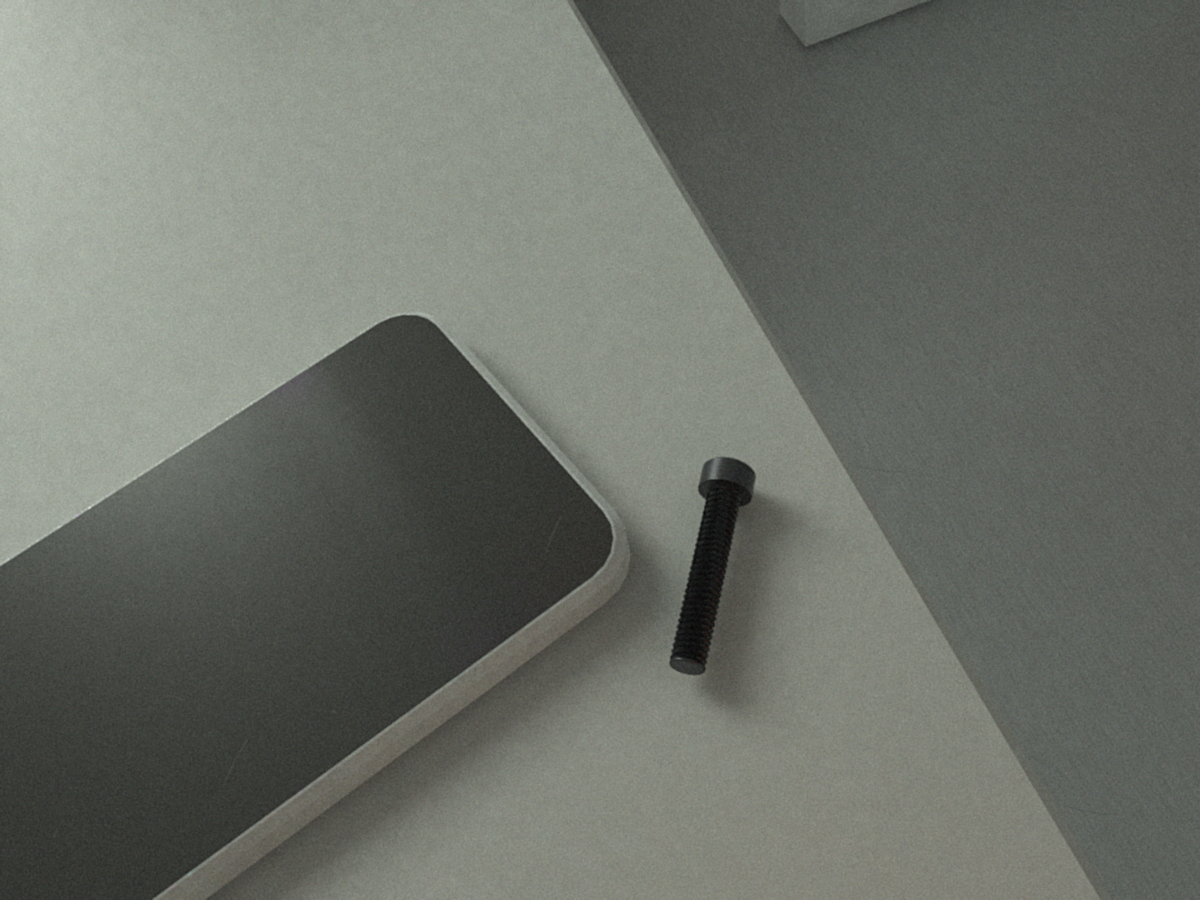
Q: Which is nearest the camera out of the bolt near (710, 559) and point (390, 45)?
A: The bolt near (710, 559).
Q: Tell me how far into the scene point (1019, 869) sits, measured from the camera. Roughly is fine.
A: 16 centimetres.
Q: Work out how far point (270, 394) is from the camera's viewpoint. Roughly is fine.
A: 22 centimetres.
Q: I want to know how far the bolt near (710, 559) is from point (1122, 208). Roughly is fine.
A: 141 centimetres.
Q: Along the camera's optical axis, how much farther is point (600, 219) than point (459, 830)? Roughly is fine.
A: 7 centimetres.
